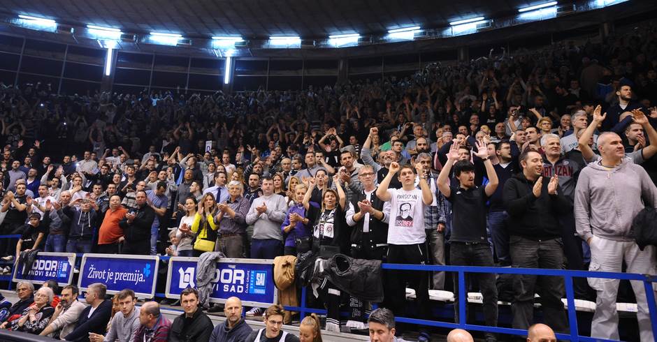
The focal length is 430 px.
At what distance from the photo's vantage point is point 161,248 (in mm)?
8117

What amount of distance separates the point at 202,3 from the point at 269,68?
467 cm

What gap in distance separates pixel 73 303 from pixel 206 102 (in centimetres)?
1069

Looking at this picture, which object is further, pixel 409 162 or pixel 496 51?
pixel 496 51

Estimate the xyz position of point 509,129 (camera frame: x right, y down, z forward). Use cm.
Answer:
(339, -78, 802)

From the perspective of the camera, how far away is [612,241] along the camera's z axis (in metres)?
3.58

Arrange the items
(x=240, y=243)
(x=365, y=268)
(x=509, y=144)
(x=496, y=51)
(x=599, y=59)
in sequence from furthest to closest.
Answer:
(x=496, y=51) > (x=599, y=59) > (x=240, y=243) > (x=509, y=144) > (x=365, y=268)

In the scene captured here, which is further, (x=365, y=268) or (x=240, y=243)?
(x=240, y=243)

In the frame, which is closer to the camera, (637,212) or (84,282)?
(637,212)

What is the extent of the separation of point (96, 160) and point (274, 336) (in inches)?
434

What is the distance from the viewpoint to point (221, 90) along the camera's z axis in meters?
20.6

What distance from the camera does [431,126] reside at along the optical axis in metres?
9.97

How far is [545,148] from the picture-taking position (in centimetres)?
496

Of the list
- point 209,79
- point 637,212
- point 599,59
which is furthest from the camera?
point 209,79

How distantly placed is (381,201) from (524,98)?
571 cm

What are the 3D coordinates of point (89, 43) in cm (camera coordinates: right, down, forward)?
(-1094, -585, 1967)

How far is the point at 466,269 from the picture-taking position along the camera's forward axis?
3889 mm

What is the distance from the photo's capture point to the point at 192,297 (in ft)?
17.4

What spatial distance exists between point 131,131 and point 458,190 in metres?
13.3

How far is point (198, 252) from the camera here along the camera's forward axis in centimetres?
661

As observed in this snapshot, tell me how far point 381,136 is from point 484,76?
3.16 m

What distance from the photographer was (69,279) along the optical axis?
23.7ft

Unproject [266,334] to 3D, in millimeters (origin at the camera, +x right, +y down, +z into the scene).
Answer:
(-669, 1773, 4645)
